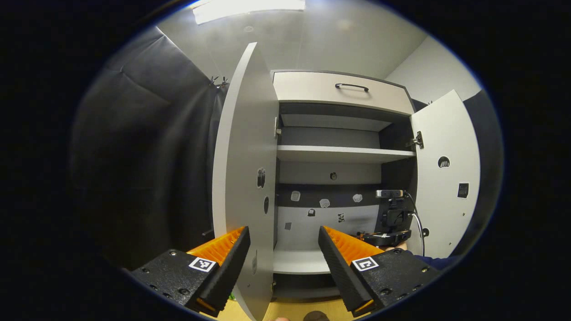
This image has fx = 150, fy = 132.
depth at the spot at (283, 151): 0.412 meters
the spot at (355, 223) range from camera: 0.599 meters
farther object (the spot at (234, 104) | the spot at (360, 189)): the spot at (360, 189)
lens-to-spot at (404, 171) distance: 0.409 meters
